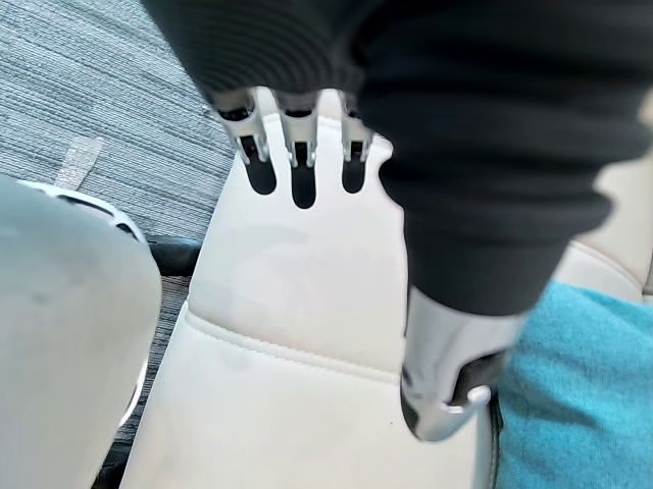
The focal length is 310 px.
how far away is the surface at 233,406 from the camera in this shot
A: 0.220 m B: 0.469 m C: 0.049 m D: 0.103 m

A

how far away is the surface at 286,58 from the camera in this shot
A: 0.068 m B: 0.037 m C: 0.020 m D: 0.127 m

A

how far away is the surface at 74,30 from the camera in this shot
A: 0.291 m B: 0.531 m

B

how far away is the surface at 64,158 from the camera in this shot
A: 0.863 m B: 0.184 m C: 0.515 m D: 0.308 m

C

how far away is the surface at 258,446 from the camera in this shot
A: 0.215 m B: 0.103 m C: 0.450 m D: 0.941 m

A

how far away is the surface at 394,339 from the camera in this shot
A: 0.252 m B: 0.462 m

A

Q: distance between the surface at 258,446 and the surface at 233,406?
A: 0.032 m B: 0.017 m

A

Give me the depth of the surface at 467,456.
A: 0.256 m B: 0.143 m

A

